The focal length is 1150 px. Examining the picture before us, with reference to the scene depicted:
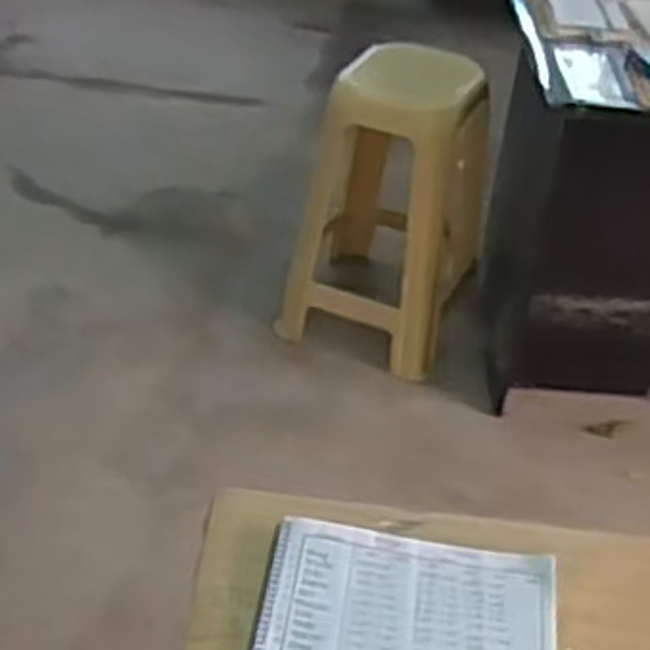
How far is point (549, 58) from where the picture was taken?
8.228ft

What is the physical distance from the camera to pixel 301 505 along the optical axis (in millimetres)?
968

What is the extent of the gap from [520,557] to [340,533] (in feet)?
0.491

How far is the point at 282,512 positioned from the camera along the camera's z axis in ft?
3.113

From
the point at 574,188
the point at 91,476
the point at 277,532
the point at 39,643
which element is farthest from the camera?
the point at 574,188

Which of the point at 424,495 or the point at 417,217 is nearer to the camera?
the point at 424,495

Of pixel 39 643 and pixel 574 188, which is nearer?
pixel 39 643

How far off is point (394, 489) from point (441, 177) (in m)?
0.803

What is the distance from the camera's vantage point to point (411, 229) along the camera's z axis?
289.1cm

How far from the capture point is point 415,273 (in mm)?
2958

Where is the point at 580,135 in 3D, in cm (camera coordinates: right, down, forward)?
(57.6, -42.6, 263.2)

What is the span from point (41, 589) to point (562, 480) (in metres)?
1.255

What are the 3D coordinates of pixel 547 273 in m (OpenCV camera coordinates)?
(0.546, -0.125, 2.831)

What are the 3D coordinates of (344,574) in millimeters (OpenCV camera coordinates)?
(15, 198, 898)

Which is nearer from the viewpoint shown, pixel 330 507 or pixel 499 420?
pixel 330 507

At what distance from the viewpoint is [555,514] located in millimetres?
2658

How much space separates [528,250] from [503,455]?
1.620 ft

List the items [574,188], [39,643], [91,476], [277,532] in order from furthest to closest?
[574,188]
[91,476]
[39,643]
[277,532]

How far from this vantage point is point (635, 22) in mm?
2721

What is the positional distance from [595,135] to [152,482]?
1.277 meters

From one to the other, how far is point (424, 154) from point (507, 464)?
77.4 cm

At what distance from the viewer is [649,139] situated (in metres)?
2.736

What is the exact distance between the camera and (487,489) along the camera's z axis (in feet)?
8.717
